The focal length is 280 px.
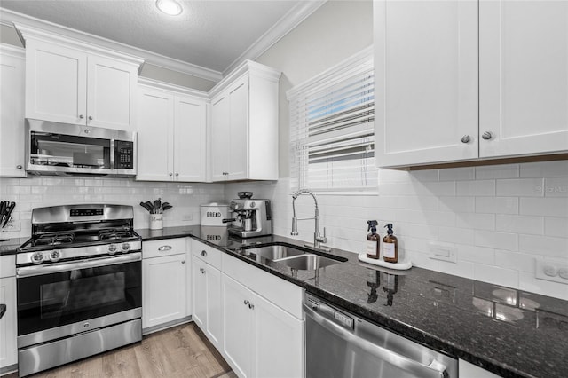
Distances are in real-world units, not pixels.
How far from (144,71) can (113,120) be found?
98 cm

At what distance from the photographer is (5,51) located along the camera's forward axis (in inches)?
86.4

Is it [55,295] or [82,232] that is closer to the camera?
[55,295]

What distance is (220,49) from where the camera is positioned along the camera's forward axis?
9.91 ft

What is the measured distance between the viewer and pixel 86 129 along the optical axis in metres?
2.40

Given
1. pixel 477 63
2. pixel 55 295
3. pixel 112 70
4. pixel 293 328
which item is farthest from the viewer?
pixel 112 70

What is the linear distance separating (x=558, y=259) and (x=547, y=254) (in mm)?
36

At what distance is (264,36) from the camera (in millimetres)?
2750

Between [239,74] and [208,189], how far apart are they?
1.54m

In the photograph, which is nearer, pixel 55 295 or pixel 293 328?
pixel 293 328

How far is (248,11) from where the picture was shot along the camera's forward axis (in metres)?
2.41

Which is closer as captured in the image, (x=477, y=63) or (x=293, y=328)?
(x=477, y=63)

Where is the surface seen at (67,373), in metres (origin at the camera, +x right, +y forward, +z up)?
(-1.59, 2.03, -1.35)

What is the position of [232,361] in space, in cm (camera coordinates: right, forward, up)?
(-35, 192, -120)

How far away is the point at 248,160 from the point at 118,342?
1.85 metres

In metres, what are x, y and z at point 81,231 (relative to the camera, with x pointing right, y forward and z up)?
(-1.92, 2.61, -0.40)

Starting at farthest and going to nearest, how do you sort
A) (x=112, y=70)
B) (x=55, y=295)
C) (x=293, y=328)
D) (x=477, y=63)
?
1. (x=112, y=70)
2. (x=55, y=295)
3. (x=293, y=328)
4. (x=477, y=63)

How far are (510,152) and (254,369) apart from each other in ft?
5.61

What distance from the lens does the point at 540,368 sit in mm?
636

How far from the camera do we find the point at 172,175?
2.97 m

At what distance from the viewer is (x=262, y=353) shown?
62.4 inches

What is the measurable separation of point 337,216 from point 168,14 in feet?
7.45

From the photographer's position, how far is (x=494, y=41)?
0.96 meters
